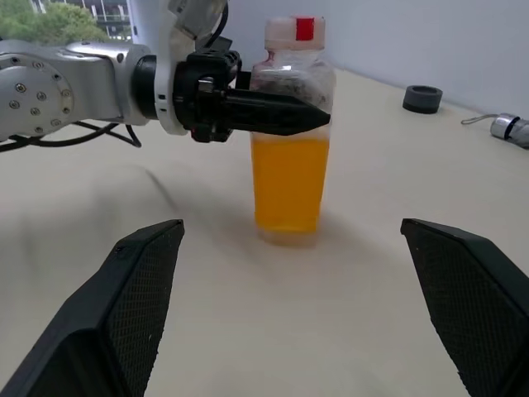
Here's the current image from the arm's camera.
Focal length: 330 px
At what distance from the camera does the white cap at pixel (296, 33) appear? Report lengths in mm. 233 mm
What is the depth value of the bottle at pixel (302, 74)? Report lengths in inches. 8.9 in
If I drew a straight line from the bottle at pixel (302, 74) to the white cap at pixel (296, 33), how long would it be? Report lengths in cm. 3.3 cm
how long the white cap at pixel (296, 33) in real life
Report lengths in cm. 4.3 cm
